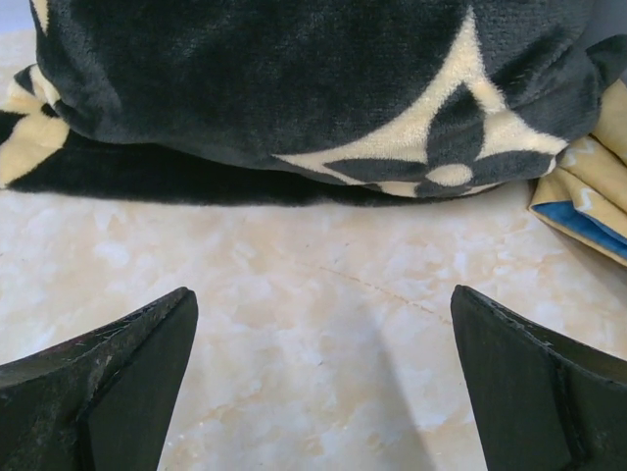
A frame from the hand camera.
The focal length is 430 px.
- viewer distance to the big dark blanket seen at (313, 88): 19 centimetres.
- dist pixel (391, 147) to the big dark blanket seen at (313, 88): 5 centimetres.
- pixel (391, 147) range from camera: 21 centimetres.
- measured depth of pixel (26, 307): 25 centimetres.
